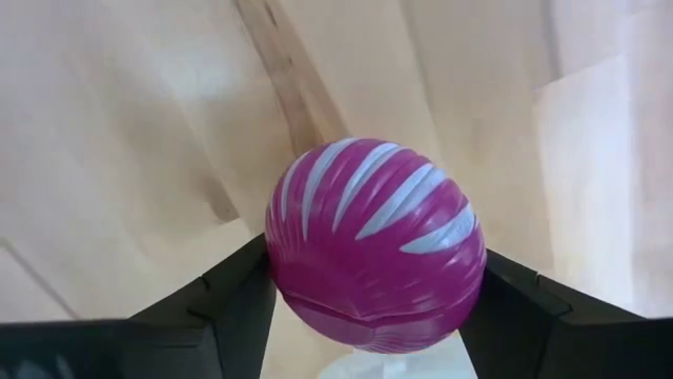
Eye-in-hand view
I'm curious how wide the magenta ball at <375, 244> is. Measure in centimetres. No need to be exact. 5 centimetres
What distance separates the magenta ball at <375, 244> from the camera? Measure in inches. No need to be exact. 3 inches
